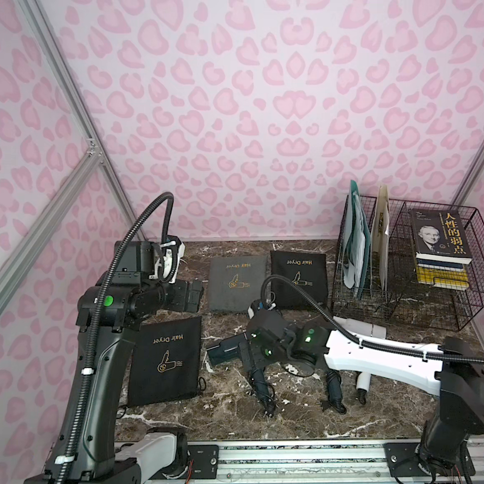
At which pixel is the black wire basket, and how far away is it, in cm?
(447, 252), 88.3 cm
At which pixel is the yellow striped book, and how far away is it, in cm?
(426, 269), 99.0 cm
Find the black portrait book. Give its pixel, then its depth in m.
(440, 235), 0.932 m
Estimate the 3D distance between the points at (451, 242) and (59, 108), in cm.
114.0
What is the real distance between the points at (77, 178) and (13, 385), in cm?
52.5
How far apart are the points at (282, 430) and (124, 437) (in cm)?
40.6
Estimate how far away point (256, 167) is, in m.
1.042
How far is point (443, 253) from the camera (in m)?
0.883
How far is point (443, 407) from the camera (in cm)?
44.9
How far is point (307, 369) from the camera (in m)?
0.556
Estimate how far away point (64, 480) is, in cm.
35.8
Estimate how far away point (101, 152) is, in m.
0.948
